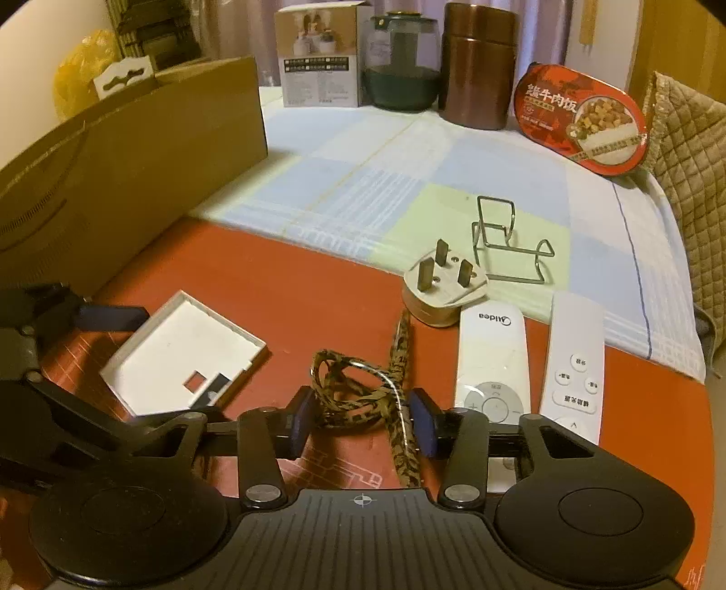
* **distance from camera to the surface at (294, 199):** 300 millimeters.
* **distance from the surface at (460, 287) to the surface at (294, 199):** 182 millimeters.
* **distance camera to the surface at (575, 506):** 47 millimeters.
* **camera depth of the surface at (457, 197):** 298 millimeters.
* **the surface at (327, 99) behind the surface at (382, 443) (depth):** 318 millimeters.
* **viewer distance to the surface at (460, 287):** 200 millimeters.
